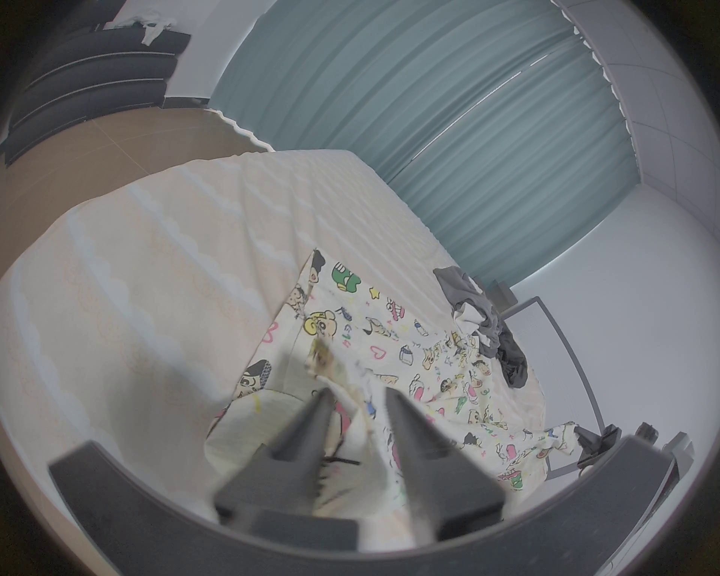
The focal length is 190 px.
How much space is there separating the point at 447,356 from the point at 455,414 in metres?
0.112

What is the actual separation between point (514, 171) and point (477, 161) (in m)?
0.324

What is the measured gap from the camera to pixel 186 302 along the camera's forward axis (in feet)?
0.387

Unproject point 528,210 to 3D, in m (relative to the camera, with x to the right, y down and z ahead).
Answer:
(1.413, -0.641, 1.232)

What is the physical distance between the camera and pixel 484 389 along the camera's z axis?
0.371 m

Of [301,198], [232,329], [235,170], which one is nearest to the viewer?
[232,329]

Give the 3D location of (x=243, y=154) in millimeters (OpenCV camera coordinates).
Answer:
(-213, -246, 281)

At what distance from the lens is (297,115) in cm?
108.8

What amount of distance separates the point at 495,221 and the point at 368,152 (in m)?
1.147

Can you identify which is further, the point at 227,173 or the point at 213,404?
the point at 227,173

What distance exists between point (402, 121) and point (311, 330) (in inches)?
58.57

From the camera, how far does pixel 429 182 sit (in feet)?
4.181

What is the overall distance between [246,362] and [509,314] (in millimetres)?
2095

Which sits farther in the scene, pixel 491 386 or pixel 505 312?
pixel 505 312

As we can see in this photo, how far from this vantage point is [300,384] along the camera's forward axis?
0.137 m

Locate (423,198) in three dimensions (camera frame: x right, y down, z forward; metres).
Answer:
(0.487, -0.678, 1.365)

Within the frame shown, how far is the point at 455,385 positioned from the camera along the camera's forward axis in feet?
0.955

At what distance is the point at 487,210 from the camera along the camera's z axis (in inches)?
51.85

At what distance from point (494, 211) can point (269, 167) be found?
1657mm

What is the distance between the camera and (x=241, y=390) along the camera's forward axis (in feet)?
0.373

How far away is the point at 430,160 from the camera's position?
3.863ft

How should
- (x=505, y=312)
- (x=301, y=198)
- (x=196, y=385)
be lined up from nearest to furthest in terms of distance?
(x=196, y=385) → (x=301, y=198) → (x=505, y=312)

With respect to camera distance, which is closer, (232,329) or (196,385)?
(196,385)
